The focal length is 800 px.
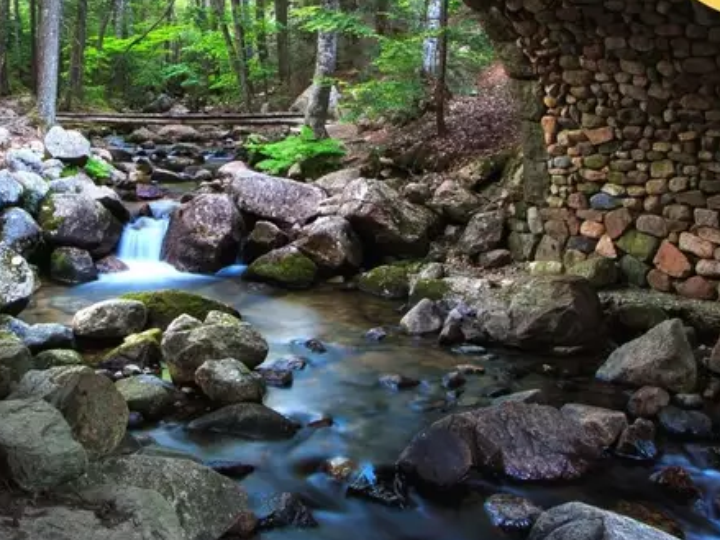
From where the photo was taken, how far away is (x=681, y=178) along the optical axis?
7.06 m

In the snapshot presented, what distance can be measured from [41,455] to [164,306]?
3.51 m

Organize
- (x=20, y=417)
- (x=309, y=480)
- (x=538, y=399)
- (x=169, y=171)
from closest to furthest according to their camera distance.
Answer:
1. (x=20, y=417)
2. (x=309, y=480)
3. (x=538, y=399)
4. (x=169, y=171)

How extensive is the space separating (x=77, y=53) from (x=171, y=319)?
13.3 metres

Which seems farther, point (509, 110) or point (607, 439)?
point (509, 110)

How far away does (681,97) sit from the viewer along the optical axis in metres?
6.63

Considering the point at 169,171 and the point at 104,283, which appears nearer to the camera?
the point at 104,283

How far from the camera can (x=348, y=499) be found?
457 centimetres

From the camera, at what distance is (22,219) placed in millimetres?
8062

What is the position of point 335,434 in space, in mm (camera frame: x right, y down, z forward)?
(-187, 1032, 5321)

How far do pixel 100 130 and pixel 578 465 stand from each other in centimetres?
1285

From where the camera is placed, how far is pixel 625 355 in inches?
253

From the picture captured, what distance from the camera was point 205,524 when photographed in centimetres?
365

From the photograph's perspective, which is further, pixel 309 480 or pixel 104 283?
pixel 104 283

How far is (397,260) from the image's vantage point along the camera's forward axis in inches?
348

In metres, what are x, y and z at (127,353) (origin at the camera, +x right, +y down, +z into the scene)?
(-1.71, 0.61, 5.75)

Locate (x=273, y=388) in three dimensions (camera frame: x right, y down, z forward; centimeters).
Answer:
(-66, 84, 593)

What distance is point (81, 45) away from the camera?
17.8 m

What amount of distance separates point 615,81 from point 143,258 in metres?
5.29

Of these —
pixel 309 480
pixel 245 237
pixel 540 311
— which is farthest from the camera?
pixel 245 237

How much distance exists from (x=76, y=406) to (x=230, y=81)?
18.8m

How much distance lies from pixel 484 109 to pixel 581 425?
6024 mm

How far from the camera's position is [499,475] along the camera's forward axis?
4.85m
